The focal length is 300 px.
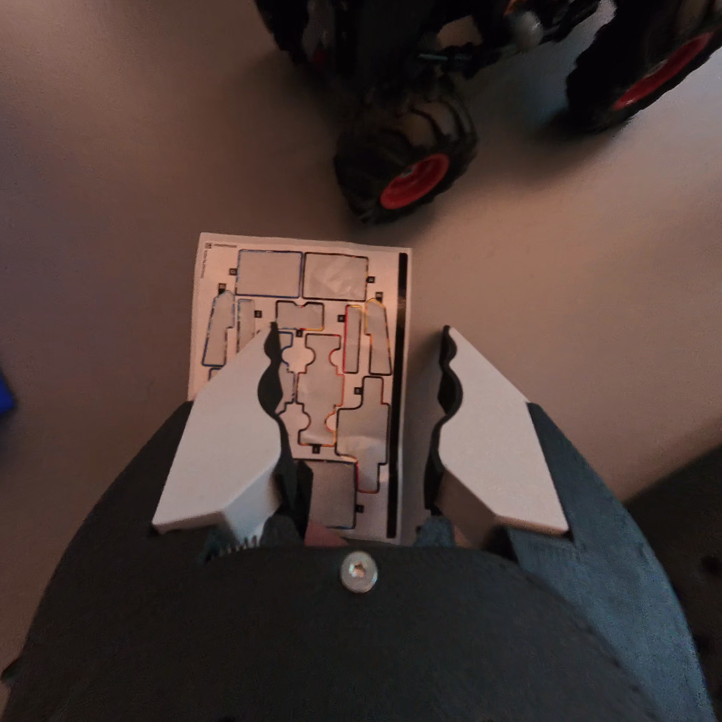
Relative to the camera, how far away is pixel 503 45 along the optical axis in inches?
4.64

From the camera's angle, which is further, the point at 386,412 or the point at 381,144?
the point at 386,412

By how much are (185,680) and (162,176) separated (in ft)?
0.628

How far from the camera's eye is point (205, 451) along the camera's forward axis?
7.4cm

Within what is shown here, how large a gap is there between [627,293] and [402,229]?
0.386 feet

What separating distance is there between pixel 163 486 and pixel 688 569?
0.204 meters

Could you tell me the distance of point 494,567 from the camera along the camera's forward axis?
0.049 metres

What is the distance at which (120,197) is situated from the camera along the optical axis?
0.151 meters

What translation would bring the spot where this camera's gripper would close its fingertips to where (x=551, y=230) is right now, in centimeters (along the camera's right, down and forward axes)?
(9.6, -5.1, 0.2)

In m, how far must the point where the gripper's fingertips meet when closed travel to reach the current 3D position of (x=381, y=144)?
0.076

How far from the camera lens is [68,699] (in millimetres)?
38

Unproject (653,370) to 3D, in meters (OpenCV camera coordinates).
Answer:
(0.147, 0.005, 0.152)

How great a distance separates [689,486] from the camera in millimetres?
143

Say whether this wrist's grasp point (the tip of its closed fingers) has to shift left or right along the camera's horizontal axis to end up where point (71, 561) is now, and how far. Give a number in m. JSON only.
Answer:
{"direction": "left", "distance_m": 0.052}

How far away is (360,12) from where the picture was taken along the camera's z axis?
8.7 cm

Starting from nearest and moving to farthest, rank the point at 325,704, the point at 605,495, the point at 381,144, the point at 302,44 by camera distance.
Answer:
the point at 325,704 < the point at 605,495 < the point at 381,144 < the point at 302,44

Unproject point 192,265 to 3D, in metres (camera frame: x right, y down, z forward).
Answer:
(-0.084, -0.048, 0.151)

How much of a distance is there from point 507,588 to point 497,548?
15mm

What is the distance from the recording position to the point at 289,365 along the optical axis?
0.491ft

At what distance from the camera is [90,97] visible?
0.153 m

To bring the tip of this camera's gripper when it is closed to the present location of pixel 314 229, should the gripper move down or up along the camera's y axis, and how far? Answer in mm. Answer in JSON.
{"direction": "up", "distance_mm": 50}

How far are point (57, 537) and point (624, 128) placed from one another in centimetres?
34.7

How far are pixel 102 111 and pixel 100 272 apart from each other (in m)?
0.081

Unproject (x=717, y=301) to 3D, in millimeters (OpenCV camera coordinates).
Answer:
(181, -30, 153)

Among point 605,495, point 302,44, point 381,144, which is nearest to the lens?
point 605,495

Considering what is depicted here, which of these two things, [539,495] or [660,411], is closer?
[539,495]

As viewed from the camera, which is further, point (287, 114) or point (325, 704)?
point (287, 114)
